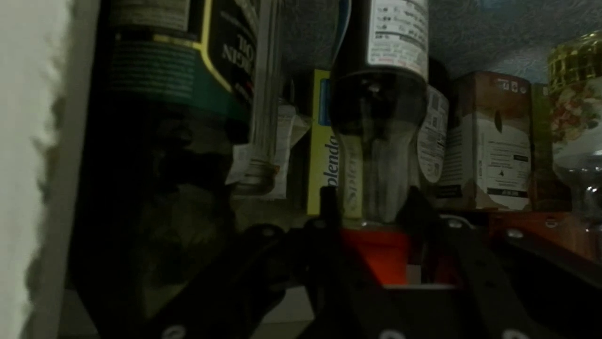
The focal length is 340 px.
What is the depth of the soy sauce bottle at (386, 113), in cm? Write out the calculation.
Actual size ≈ 4.0 cm
Edges: (330, 113), (424, 114)
Size in pixels = √((424 - 330)² + (114 - 113)²) = 94 px
Depth = focal length · actual size / size in pixels = 340 · 4.0 / 94 = 14.5 cm
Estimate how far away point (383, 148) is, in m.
0.145
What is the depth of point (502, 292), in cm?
8.5
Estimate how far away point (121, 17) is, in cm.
11.9
